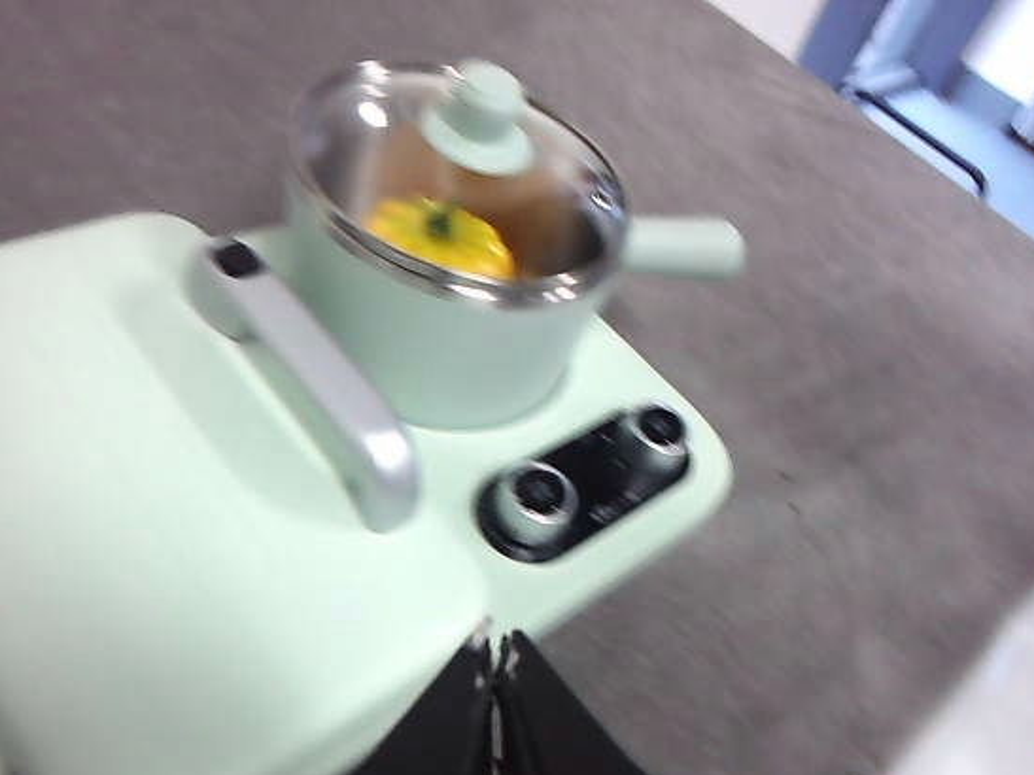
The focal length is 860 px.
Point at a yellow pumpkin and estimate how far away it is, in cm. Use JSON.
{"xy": [437, 231], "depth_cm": 40.2}
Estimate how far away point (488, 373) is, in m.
0.38
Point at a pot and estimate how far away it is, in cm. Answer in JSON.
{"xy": [464, 344], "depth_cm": 36.3}
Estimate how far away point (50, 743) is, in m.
0.26
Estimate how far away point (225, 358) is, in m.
0.36
